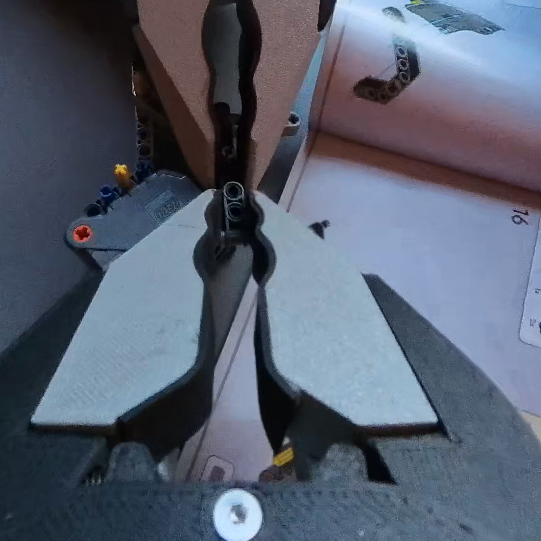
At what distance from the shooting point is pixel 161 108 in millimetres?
153

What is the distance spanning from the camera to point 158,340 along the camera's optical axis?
78mm

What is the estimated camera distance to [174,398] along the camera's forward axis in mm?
69

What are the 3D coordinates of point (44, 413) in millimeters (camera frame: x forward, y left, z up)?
(64, 36, -22)

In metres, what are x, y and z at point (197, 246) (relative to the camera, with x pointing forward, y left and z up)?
(0.103, 0.019, 0.007)

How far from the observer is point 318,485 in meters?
0.057

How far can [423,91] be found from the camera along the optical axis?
162 millimetres

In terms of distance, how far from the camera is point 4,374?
70mm

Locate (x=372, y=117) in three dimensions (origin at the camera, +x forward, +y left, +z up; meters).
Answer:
(0.171, -0.042, 0.066)

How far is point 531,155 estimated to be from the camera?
168 millimetres

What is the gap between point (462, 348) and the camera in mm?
167

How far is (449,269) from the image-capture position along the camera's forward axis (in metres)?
0.176
